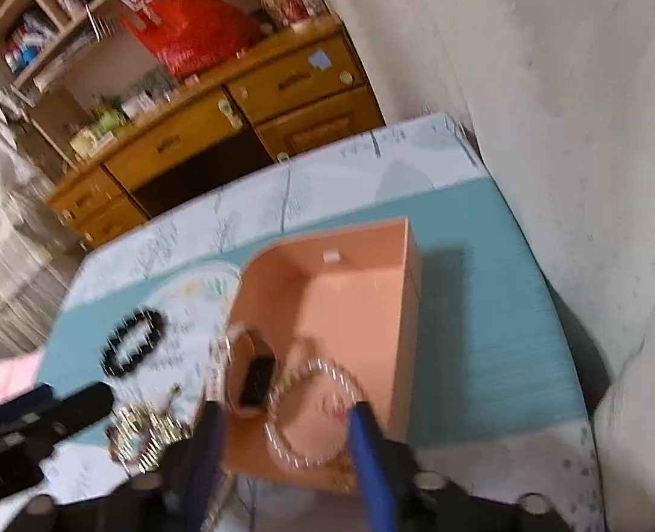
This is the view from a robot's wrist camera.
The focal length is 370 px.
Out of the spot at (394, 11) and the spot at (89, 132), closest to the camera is the spot at (394, 11).
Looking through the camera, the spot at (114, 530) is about 0.049 metres away.
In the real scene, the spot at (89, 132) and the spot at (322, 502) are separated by 1.363 metres, point to point.
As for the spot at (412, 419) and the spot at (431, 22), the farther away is the spot at (431, 22).
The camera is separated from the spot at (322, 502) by 0.190 metres.
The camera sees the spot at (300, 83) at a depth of 0.894 metres.
